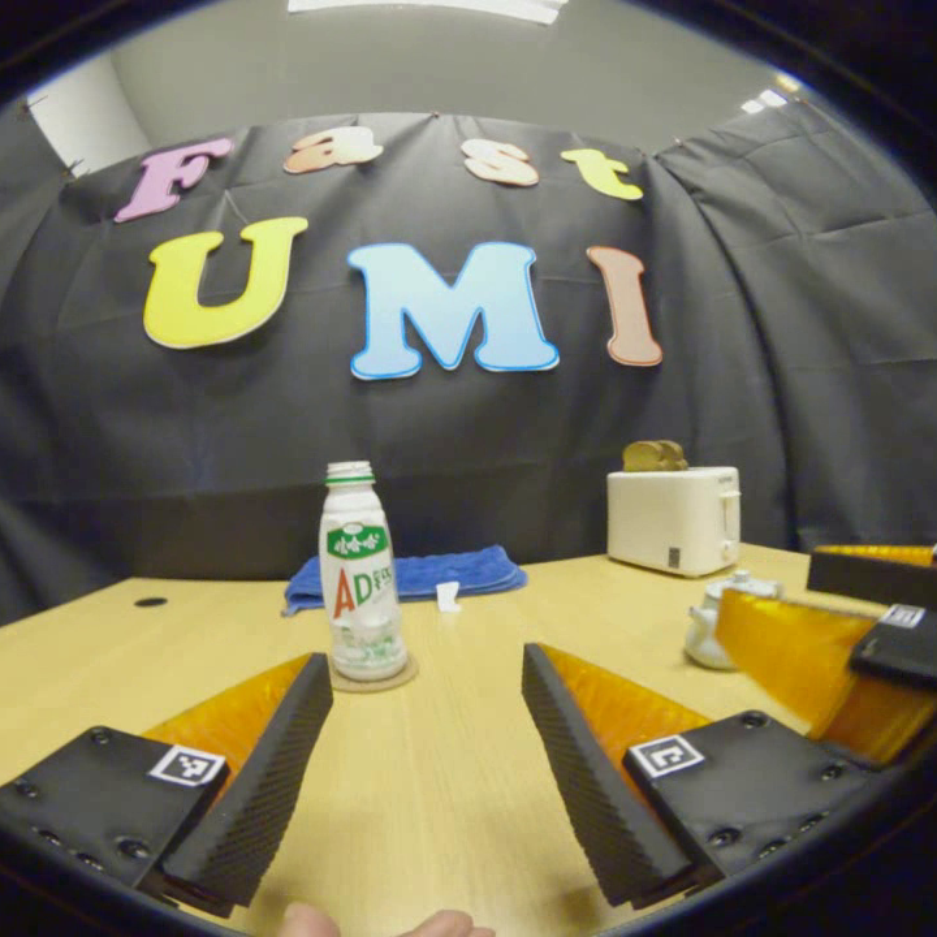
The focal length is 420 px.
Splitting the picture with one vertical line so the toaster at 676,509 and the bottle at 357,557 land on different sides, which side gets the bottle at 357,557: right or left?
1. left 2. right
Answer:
1
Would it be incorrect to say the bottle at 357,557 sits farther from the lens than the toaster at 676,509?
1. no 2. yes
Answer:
2
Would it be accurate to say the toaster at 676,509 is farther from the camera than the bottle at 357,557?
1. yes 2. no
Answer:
1
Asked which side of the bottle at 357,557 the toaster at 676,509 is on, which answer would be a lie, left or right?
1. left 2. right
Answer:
1
